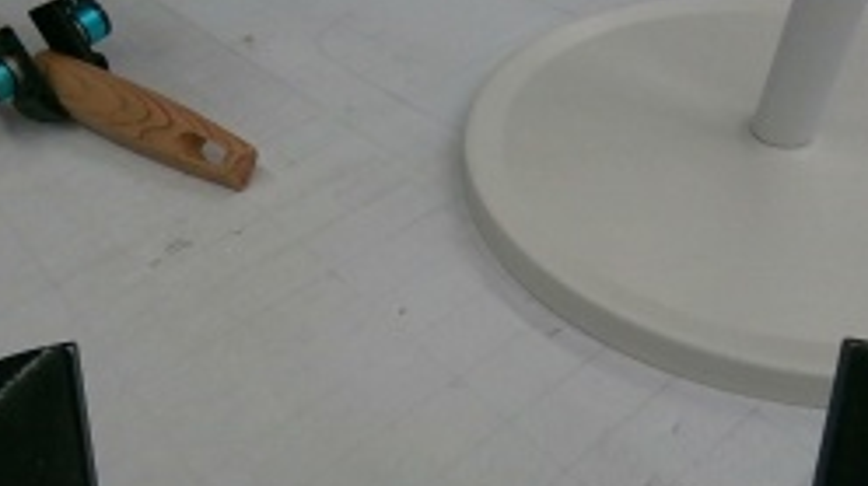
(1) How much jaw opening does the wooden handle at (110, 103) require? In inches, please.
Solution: Around 0.9 in across.
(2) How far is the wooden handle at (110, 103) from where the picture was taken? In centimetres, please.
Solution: 28.9 cm.
